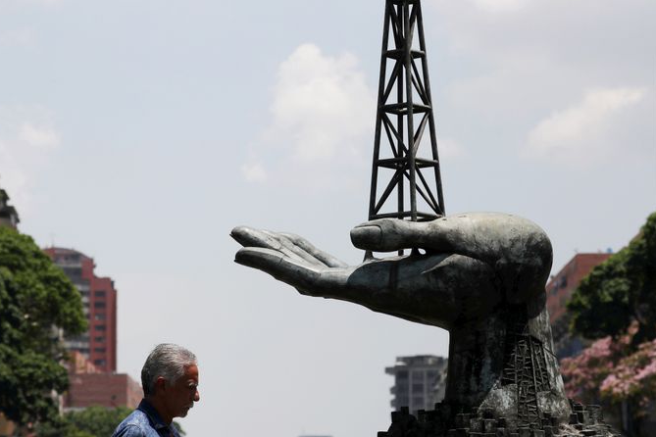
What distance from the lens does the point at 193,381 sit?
834 cm

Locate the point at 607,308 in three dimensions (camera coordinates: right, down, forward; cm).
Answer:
(1002, 322, 6309)

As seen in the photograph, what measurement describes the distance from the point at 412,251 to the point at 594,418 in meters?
2.22

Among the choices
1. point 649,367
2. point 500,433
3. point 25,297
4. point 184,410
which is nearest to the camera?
point 184,410

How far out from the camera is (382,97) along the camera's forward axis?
943 inches

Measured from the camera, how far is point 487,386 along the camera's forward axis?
50.9 ft

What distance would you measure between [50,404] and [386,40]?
37704mm

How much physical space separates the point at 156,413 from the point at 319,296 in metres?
7.58

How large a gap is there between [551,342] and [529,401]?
83 cm

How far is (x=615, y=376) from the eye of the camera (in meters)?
60.3

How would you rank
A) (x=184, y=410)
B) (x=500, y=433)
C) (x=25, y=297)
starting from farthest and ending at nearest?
(x=25, y=297), (x=500, y=433), (x=184, y=410)

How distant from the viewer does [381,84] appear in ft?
78.8

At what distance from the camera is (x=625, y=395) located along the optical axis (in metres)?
57.2

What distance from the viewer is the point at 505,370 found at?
15.6m

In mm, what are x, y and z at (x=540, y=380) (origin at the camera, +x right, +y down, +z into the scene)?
(1891, 1442, 15629)

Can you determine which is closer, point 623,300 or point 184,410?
point 184,410

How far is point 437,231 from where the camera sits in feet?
50.7

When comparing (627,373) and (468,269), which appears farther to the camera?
(627,373)

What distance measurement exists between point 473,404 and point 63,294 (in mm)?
56462

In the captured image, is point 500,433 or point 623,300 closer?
point 500,433

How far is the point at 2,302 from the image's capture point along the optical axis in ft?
193

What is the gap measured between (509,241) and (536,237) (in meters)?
0.29

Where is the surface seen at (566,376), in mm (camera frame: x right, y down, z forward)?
(9986, 6637, 73723)
